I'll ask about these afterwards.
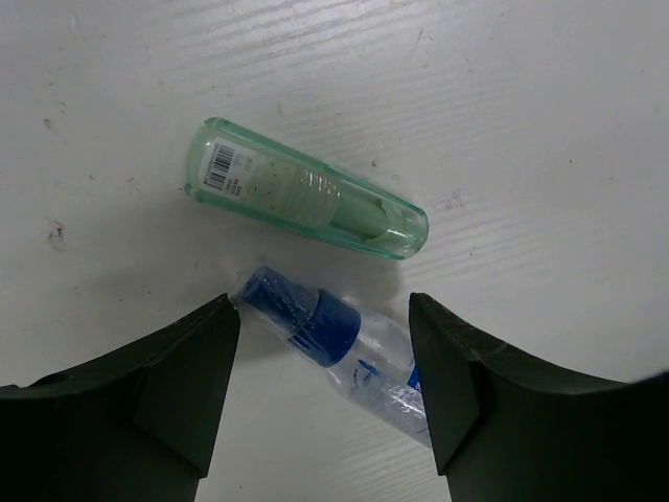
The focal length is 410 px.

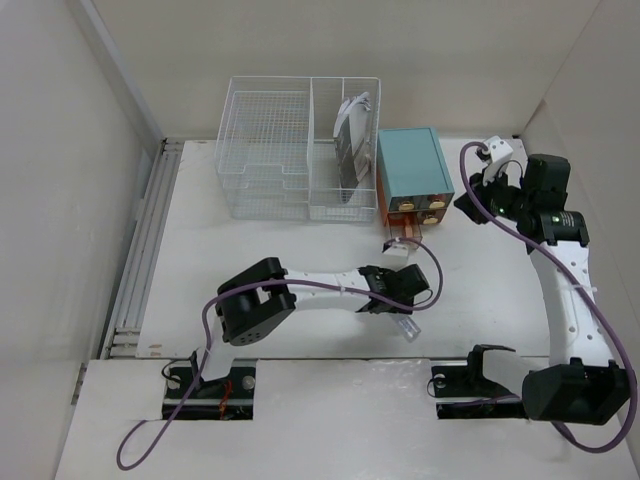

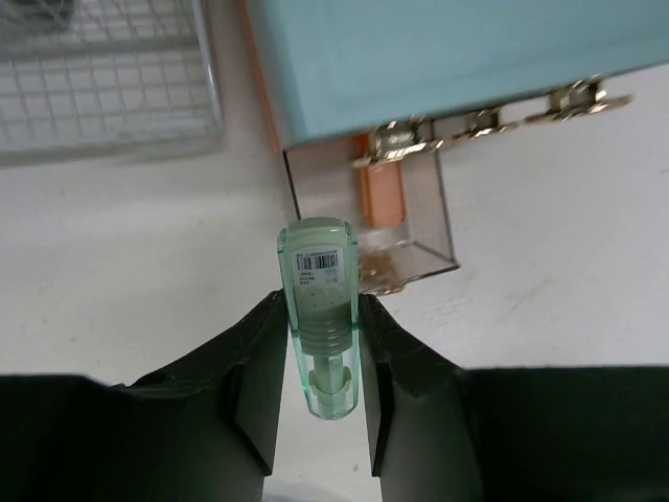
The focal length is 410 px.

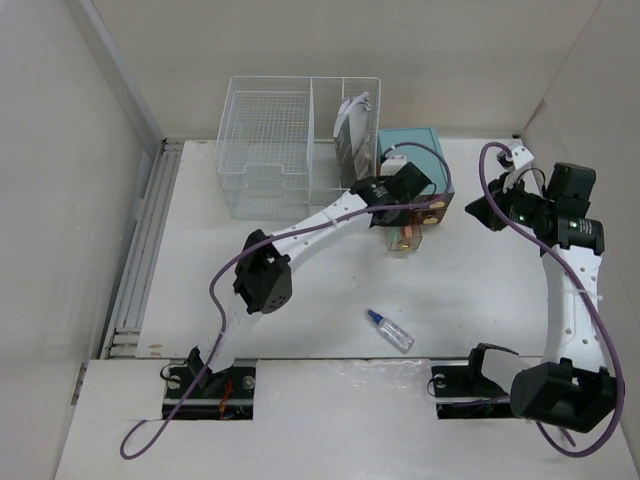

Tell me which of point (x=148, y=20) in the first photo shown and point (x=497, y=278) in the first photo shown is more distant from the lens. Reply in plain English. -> The more distant is point (x=497, y=278) in the first photo shown.
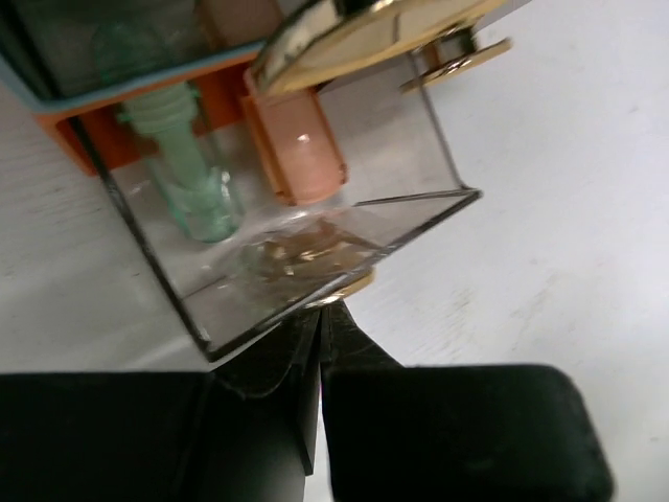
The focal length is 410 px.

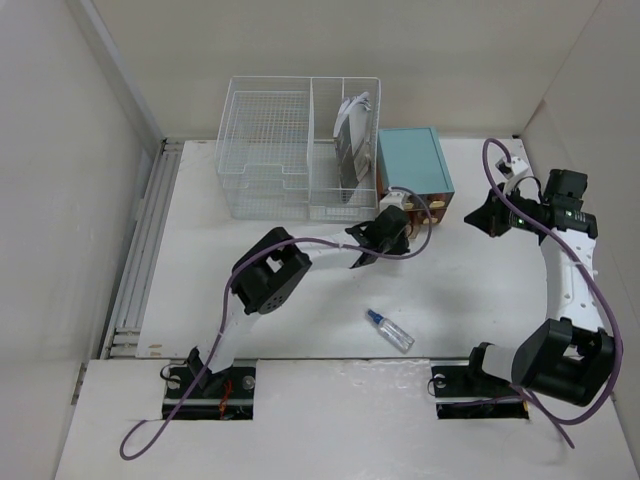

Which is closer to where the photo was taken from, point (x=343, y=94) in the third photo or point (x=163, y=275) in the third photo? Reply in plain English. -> Point (x=343, y=94) in the third photo, by the look of it.
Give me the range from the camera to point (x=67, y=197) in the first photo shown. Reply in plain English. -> I'd say 0.131 m.
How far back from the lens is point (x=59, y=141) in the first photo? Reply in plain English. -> Roughly 0.126 m from the viewpoint.
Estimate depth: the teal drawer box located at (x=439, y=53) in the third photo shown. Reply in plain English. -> It's roughly 0.122 m from the lens.
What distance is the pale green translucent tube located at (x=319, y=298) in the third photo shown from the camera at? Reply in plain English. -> Roughly 0.138 m.
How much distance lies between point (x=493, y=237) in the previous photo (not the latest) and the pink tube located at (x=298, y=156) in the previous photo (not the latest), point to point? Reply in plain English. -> approx 0.120 m
